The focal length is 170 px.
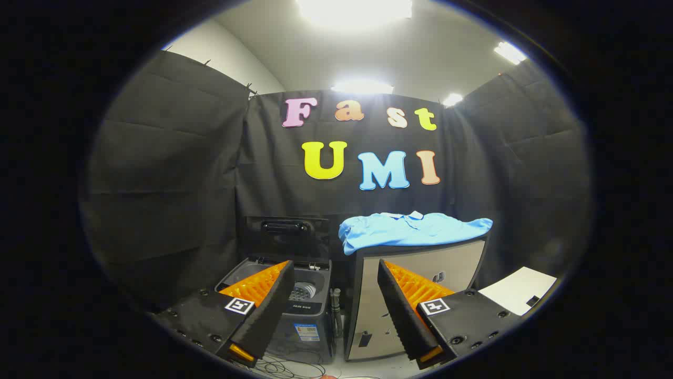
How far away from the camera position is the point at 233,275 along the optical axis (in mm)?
513

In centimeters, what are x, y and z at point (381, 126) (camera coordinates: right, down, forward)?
(31.6, -61.7, 120.0)

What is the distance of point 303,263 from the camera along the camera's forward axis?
0.644m

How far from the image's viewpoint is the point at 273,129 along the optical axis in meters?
1.105

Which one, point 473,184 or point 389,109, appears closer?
point 473,184

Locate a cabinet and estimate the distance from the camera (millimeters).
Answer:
(421, 270), 332 millimeters

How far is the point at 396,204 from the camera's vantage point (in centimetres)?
114.2

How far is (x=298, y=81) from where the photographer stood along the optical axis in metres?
2.104

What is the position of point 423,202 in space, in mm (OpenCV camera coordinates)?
(588, 48, 1128)

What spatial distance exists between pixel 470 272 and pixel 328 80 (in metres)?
2.978

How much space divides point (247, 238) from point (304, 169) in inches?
26.77

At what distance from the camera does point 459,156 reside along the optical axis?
108.7cm

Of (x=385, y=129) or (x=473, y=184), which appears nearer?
(x=473, y=184)

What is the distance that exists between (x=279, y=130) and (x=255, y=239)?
0.906 metres

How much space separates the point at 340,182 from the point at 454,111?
4.181ft

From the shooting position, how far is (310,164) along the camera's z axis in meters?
1.171

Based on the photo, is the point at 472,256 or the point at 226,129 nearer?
the point at 472,256

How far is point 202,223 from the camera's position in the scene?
0.714 m
